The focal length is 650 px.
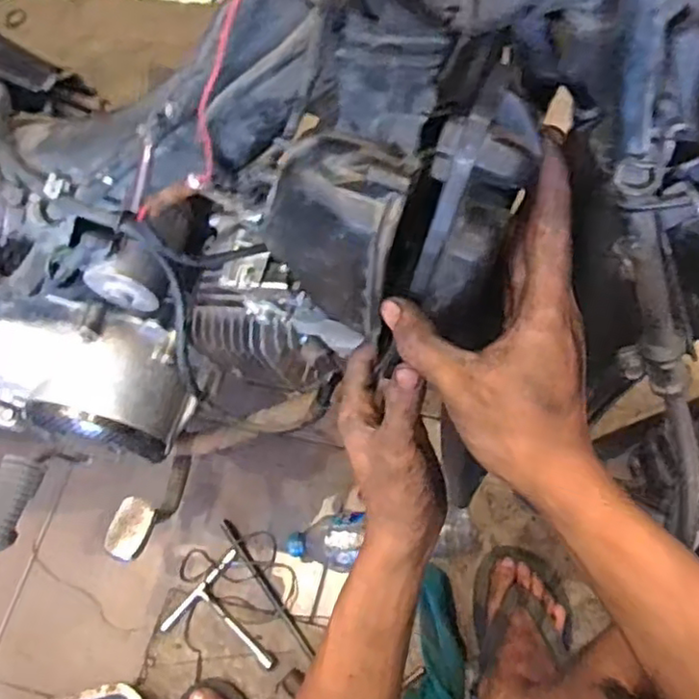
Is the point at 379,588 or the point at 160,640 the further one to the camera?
the point at 160,640

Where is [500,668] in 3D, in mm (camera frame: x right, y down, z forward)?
(166, 351, 675)

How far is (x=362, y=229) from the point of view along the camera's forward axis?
31.8 centimetres

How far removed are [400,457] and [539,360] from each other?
122mm

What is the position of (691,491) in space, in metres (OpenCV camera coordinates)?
(0.186, 0.077, 0.336)

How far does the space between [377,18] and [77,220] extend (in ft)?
1.088

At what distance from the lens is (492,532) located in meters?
0.820

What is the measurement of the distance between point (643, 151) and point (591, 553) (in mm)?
186

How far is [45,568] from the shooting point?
94.8 cm

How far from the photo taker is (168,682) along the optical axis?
0.822 m

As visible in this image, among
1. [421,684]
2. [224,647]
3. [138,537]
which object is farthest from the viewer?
[224,647]

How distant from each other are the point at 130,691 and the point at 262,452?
0.348 metres

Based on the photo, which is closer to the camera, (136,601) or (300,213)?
(300,213)

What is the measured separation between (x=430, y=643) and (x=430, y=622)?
0.083 feet

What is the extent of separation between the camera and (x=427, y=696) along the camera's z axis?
2.435 ft

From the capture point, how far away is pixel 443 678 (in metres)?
0.744

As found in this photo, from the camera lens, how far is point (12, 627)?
0.921 metres

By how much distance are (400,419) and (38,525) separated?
0.786 meters

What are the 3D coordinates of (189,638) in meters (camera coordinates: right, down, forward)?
(-0.210, 0.381, 0.844)

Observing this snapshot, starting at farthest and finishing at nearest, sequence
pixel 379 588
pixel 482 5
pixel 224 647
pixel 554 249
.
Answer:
pixel 224 647
pixel 379 588
pixel 554 249
pixel 482 5

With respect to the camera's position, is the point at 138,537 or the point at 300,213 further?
the point at 138,537

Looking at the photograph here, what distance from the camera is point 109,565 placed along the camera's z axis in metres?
0.938

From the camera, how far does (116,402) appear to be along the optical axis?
1.986ft
